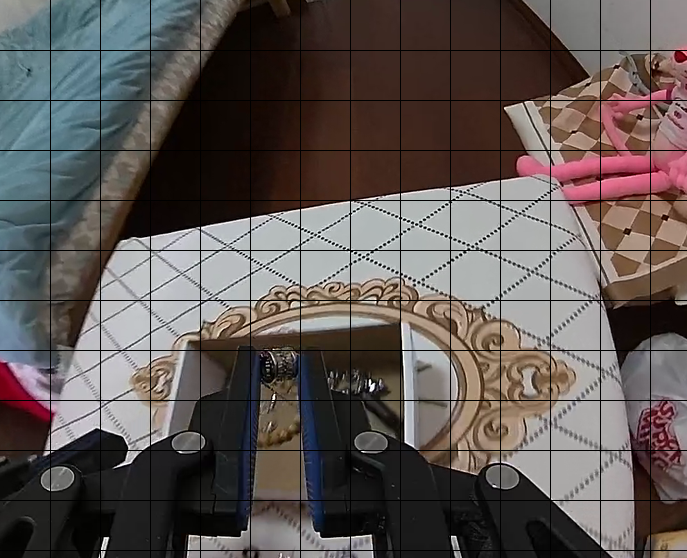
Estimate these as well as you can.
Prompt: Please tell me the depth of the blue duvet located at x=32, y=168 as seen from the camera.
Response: Around 0.523 metres

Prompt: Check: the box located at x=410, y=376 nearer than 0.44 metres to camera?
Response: Yes

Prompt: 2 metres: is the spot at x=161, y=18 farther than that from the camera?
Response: No

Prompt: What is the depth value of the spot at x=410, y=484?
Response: Around 0.069 metres

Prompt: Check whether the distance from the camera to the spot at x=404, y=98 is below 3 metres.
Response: Yes

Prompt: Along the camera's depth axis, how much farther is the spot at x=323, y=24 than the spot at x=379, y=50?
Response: Around 0.279 metres

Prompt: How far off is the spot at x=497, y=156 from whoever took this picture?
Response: Around 1.082 metres

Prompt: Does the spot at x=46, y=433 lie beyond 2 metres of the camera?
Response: No

